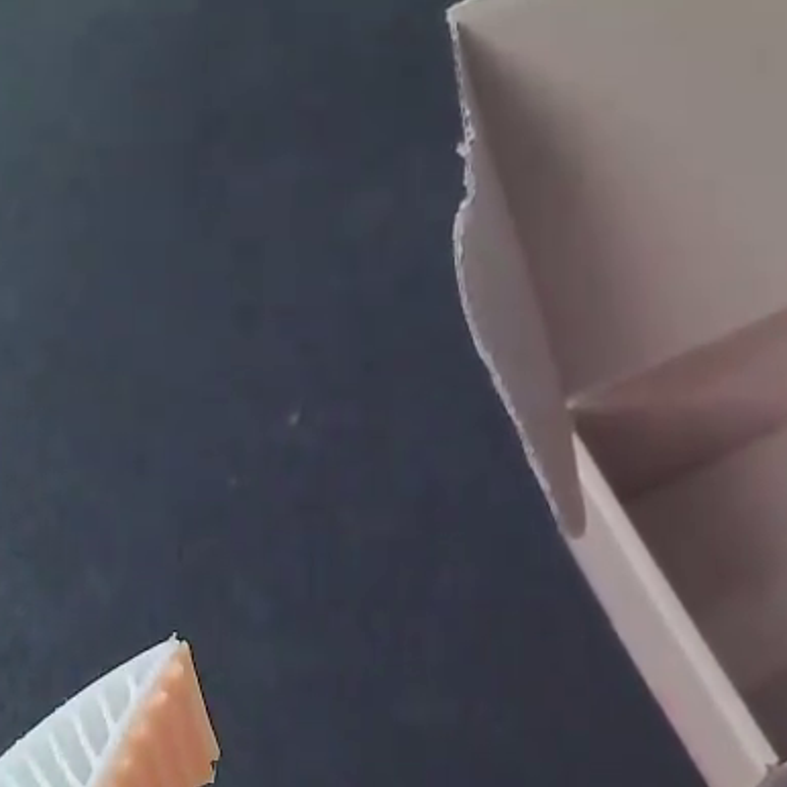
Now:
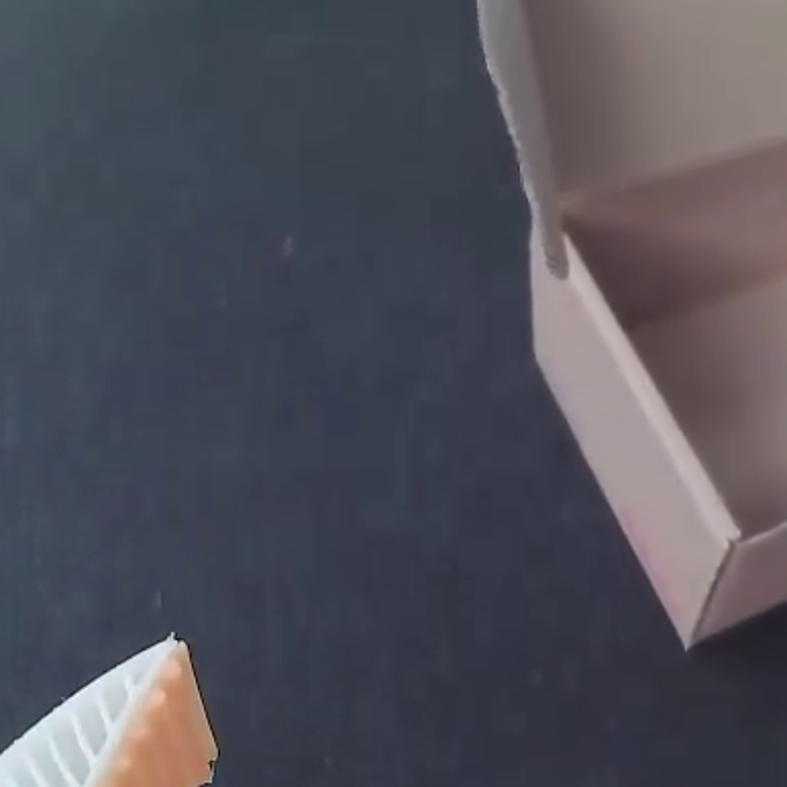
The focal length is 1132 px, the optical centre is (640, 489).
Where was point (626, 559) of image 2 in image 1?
[664, 740]
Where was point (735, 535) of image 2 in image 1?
[772, 760]
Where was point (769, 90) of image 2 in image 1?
[780, 252]
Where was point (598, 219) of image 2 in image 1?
[608, 406]
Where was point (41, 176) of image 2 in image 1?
[28, 344]
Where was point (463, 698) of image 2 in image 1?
out of view
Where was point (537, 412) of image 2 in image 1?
[562, 591]
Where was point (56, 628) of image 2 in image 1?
out of view
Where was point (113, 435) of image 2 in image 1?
[133, 634]
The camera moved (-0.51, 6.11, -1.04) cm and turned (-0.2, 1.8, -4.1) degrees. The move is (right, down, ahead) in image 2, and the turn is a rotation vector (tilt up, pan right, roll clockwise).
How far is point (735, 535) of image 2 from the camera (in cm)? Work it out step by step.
Same point in image 1: (772, 760)
Lens distortion: too large to triangulate
Depth ≈ 29.7 cm
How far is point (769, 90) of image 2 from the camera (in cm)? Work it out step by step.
Same point in image 1: (780, 252)
Lens distortion: too large to triangulate
Depth ≈ 35.2 cm
